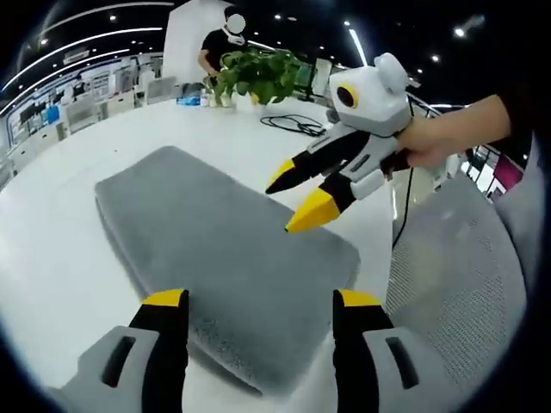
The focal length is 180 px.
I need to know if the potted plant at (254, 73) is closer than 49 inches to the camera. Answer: Yes
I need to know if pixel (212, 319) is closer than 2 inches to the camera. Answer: No
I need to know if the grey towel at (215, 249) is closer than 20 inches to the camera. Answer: Yes
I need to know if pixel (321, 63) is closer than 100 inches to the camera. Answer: No
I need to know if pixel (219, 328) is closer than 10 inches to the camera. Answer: Yes
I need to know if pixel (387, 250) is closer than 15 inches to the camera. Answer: Yes
